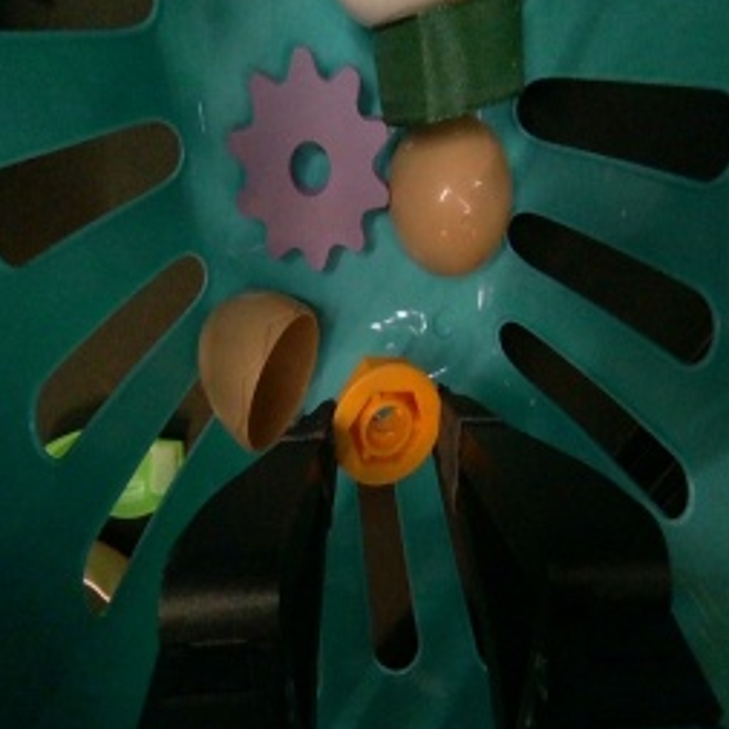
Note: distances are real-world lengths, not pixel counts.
- the spot at x=223, y=655 to the spot at x=569, y=649 dist: 0.054 m
- depth reading for the spot at x=597, y=531: 0.074 m
- the spot at x=263, y=537 distance from the spot at x=597, y=531: 0.056 m
- direct distance the spot at x=200, y=646–the spot at x=589, y=652: 0.060 m
- depth at the spot at x=589, y=652: 0.069 m
- the spot at x=223, y=655 depth estimate: 0.070 m
- the spot at x=206, y=574 depth: 0.072 m
